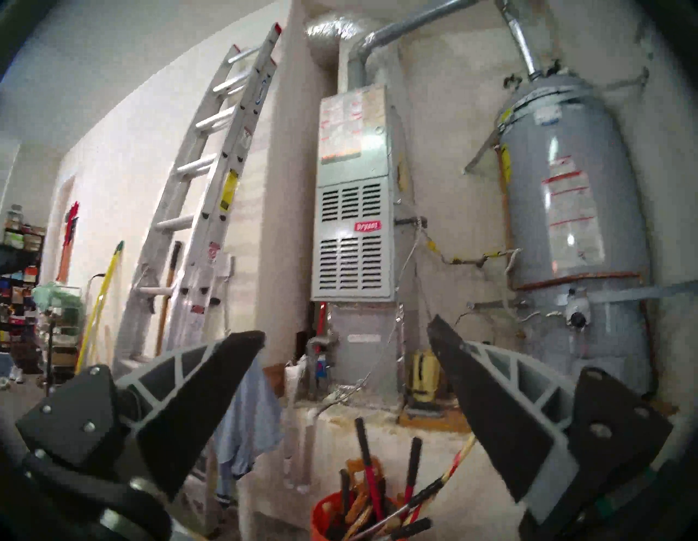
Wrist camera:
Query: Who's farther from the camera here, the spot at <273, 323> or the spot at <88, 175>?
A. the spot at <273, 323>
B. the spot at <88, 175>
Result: B.
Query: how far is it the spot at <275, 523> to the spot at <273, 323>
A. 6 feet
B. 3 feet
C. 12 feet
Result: B.
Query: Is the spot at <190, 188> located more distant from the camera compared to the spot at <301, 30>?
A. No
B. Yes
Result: A.
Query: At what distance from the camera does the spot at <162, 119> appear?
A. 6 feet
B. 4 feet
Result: A.
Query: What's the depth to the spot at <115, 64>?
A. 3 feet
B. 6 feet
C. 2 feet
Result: B.
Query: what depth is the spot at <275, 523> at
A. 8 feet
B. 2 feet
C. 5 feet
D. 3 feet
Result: D.
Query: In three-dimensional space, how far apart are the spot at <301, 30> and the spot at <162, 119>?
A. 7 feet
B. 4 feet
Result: B.
